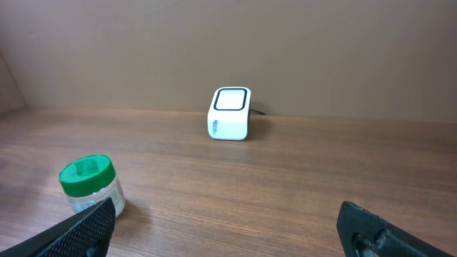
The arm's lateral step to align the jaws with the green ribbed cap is 18.1 cm left.
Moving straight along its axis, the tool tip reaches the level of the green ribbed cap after 17.1 cm.
